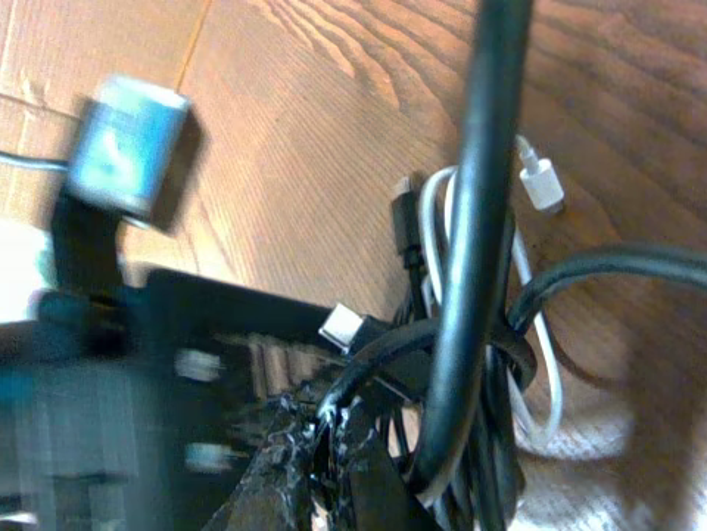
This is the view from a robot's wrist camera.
<question>How far is pixel (538, 319) from where the picture was taken? No need to be exact. Reply in plain English.</question>
<answer>176 mm from the camera.</answer>
<question>Going by depth from the camera, is pixel (662, 217) the nearer one relative to pixel (311, 453)? Write 1 for yes and 0 for no.</question>
<answer>0</answer>
<question>Is pixel (653, 46) out past 400 mm from the camera? Write 1 for yes and 0 for no.</question>
<answer>0</answer>
<question>Which sits further from the lens, pixel (610, 397) or pixel (314, 114)? Reply in plain English.</question>
<answer>Pixel (314, 114), I'd say.</answer>
<question>How far away from the viewer does pixel (635, 297) sit? No need to be exact. Reply in plain English.</question>
<answer>Roughly 156 mm from the viewpoint.</answer>
